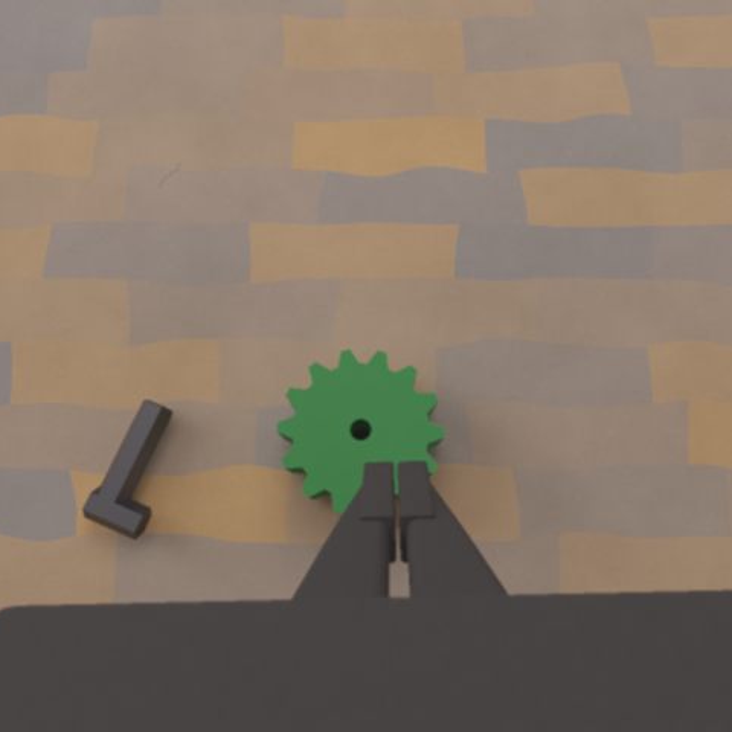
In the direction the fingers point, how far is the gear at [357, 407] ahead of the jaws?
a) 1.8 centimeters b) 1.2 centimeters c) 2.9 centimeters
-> c)
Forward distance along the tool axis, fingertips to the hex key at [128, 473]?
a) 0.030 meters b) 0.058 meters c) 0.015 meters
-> a)
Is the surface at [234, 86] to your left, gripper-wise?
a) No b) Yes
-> b)
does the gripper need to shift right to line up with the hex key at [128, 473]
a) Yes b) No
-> b)
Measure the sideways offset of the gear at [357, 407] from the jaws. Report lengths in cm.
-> left by 1.0 centimeters
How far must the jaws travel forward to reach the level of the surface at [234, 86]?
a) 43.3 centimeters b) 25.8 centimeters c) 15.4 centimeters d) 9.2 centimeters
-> d)
